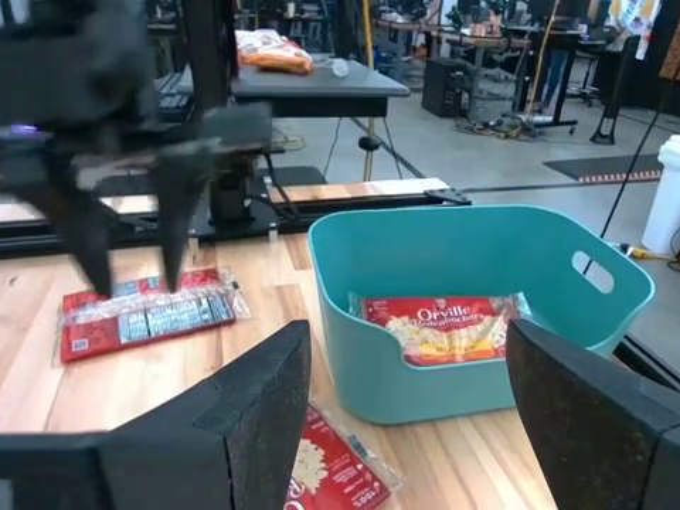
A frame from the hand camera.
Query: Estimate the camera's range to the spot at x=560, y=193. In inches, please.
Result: 118.3 inches
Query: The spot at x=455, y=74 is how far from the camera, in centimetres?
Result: 441.1 centimetres
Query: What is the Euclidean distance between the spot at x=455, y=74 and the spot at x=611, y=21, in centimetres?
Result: 186.1 centimetres
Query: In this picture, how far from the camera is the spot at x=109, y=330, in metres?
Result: 0.466 metres
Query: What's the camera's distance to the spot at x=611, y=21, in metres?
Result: 4.600 metres
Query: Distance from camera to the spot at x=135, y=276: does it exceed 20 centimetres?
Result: yes
